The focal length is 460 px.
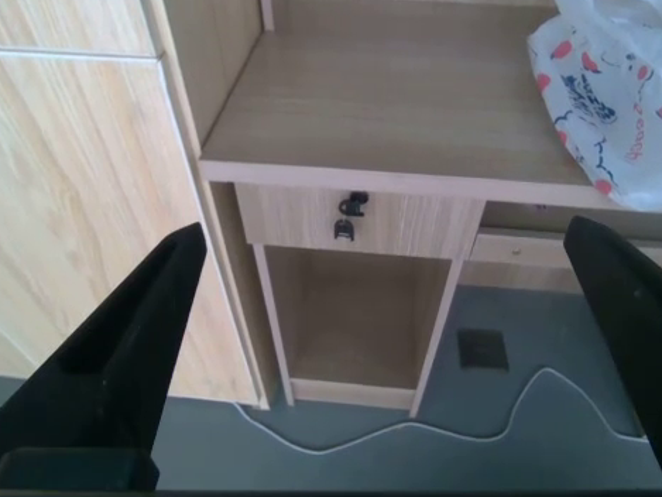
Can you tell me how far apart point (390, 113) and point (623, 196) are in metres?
0.277

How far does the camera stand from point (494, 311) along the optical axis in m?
1.207

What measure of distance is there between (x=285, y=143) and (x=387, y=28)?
1.055ft

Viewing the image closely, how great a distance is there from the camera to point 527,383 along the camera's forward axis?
1.091 metres

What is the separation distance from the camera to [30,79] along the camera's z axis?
0.463 m

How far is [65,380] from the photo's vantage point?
8.0cm

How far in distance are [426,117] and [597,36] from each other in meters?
0.194

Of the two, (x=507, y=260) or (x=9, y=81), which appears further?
(x=507, y=260)

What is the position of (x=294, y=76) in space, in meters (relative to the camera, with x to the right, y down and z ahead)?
(-0.050, -0.232, 0.635)

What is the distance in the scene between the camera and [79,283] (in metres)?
0.706

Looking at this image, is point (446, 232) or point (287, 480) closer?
point (446, 232)

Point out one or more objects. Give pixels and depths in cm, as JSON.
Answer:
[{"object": "white shopping bag", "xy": [635, 91], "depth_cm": 42.4}]

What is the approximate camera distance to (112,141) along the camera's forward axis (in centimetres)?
50.7

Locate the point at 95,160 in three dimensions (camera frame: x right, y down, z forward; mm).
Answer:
(-265, -99, 530)

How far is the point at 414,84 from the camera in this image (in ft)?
2.063

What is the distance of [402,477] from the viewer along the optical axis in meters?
0.965

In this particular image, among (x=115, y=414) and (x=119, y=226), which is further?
(x=119, y=226)

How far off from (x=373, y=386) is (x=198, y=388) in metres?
0.357
